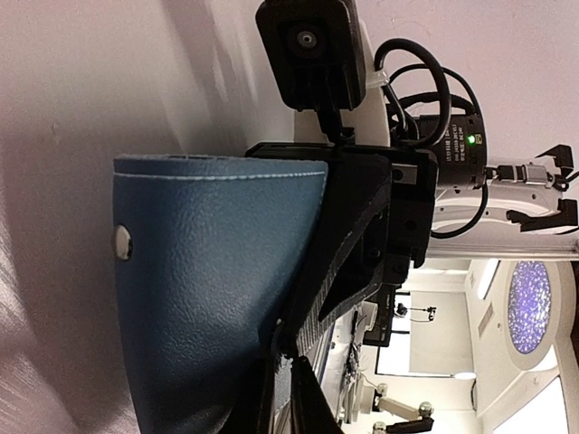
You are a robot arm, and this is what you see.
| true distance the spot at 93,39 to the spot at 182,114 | 50mm |
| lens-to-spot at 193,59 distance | 119mm |
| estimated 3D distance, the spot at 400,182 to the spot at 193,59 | 110mm |
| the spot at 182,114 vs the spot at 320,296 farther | The spot at 182,114 |
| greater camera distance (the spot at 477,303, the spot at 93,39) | The spot at 477,303 |
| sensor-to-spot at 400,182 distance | 140mm |
